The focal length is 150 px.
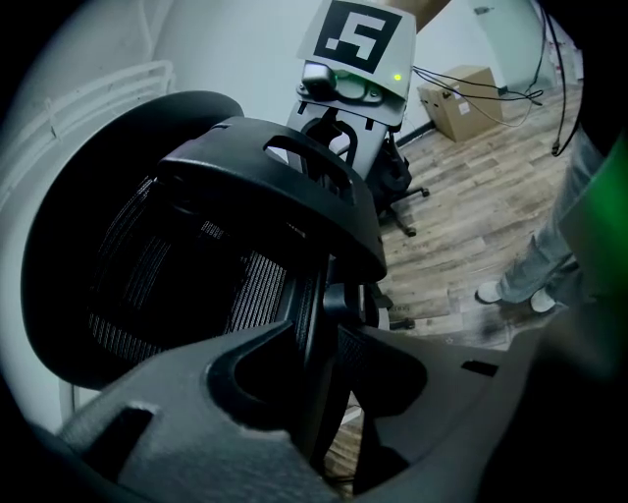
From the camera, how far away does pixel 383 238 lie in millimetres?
1154

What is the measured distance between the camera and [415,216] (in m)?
0.998

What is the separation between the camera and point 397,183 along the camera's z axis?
0.735 metres

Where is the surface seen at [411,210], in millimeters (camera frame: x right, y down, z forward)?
(800, -322, 1046)

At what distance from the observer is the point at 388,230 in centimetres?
114.9

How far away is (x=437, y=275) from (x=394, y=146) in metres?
0.794

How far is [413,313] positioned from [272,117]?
226.1 centimetres

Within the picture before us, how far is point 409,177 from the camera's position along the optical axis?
756 mm

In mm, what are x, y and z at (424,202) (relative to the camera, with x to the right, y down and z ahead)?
(882, -377, 978)

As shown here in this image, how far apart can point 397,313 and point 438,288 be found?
287 millimetres

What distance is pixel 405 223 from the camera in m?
1.046

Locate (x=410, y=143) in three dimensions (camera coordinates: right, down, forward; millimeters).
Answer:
(1155, -1260, 1331)

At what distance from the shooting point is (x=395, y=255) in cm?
99.8

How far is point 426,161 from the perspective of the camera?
1086 millimetres

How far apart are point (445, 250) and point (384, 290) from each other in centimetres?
48.4

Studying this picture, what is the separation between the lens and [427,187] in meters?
0.997

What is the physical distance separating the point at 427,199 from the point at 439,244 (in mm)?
412
